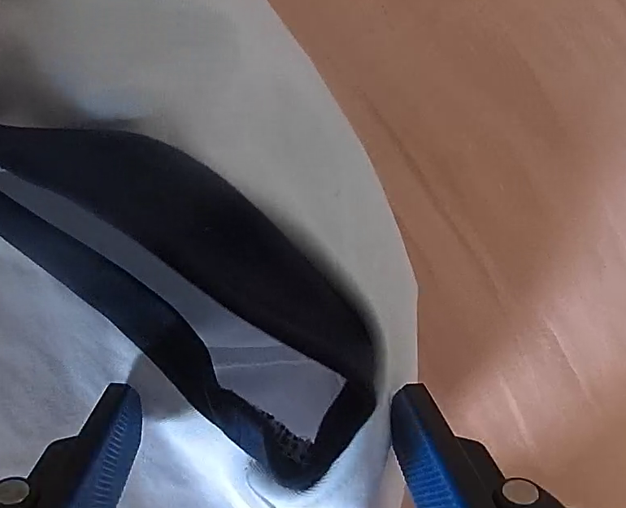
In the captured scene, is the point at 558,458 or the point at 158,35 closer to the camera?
the point at 158,35

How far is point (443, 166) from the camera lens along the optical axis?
19.0 centimetres

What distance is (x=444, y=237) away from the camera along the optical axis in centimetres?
18.9

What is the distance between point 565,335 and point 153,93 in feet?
0.62

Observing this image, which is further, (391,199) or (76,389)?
(391,199)

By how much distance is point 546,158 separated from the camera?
0.20m

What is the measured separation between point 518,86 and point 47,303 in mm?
200

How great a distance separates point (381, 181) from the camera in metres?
0.18

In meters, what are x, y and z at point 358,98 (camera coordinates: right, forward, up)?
(0.018, 0.183, 0.058)

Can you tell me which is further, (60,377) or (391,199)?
(391,199)

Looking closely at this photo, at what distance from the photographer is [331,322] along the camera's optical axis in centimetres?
12.0

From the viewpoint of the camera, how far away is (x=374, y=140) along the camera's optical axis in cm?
18.4

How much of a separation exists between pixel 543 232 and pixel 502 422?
0.08m

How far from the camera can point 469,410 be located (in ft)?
0.62

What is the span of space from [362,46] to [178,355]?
0.14m

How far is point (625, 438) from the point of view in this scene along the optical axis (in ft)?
0.70

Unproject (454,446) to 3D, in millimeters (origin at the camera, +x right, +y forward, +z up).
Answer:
(28, 92, -38)

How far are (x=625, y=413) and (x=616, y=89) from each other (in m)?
0.16

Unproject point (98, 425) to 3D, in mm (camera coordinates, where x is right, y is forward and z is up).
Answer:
(-43, 93, -35)

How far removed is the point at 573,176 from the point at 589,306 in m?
0.06

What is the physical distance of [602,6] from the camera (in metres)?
0.22
